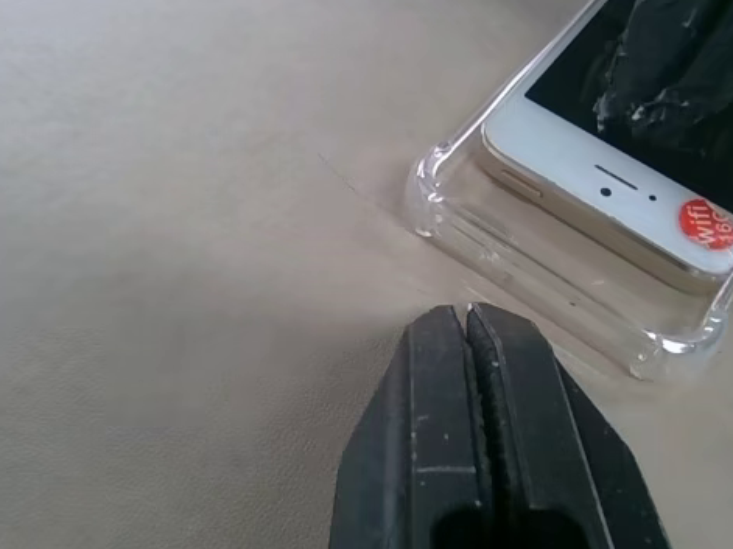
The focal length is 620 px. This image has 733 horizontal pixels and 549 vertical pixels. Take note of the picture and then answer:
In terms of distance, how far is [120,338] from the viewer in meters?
0.108

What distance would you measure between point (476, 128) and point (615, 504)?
0.082 metres

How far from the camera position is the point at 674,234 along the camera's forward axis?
4.15 inches

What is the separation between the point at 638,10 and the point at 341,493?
108 millimetres

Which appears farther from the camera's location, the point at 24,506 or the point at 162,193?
the point at 162,193

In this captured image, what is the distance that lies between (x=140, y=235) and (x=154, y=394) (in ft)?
0.112

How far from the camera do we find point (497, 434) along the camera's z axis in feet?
0.217

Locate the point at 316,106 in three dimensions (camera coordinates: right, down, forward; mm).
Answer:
(-10, -33, 124)

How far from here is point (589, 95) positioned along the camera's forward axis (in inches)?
4.79

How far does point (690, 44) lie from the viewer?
0.113 meters

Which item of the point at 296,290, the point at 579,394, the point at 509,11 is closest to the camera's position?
the point at 579,394

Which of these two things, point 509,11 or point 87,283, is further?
point 509,11

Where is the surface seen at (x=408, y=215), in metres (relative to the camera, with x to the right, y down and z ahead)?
(0.008, -0.011, 0.113)

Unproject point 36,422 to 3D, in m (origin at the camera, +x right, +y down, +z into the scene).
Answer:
(-0.052, 0.024, 0.099)

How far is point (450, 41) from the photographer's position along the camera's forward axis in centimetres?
14.5

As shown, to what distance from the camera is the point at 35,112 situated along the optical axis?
0.137 meters

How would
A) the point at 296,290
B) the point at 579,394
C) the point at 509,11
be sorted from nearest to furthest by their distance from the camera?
the point at 579,394 → the point at 296,290 → the point at 509,11

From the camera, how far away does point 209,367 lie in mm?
105

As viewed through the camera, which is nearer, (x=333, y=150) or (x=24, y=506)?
(x=24, y=506)

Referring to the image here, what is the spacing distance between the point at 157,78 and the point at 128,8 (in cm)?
1.8

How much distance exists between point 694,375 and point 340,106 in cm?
8.4

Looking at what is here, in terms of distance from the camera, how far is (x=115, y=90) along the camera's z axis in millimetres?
143
